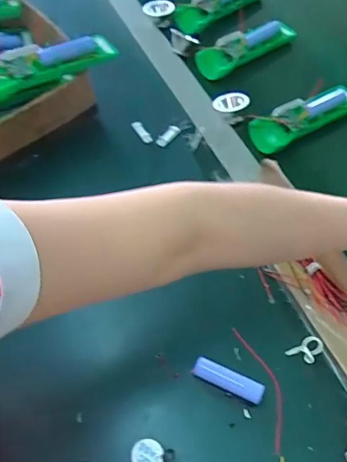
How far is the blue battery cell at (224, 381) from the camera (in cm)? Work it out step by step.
Opposite edges: (194, 363), (263, 396)
Real span: about 7.1 cm
Span in the image = sqrt((263 - 194)^2 + (396 - 363)^2) = 76 px
Focal length: about 460 px
Distance from the camera = focal length * real span / span in the image = 460 * 7.1 / 76 = 43.0 cm
